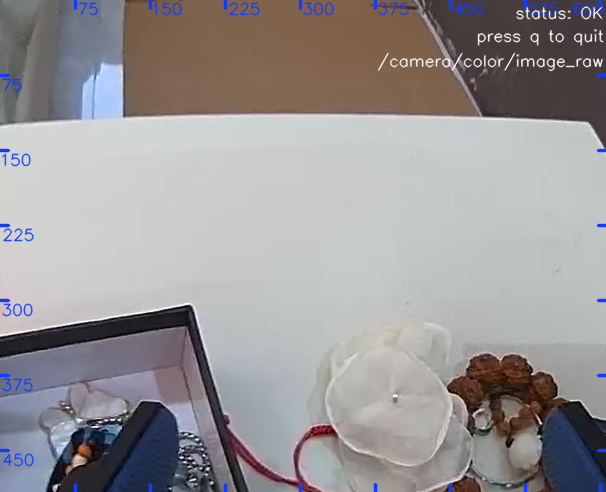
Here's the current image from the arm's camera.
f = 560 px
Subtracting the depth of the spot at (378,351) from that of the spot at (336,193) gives two inches.
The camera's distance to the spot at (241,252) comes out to eleven inches.
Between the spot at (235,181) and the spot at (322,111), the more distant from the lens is the spot at (322,111).
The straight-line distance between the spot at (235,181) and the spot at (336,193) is two inches.
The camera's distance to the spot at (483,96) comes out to forty-two inches.
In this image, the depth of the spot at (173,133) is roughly twelve inches.
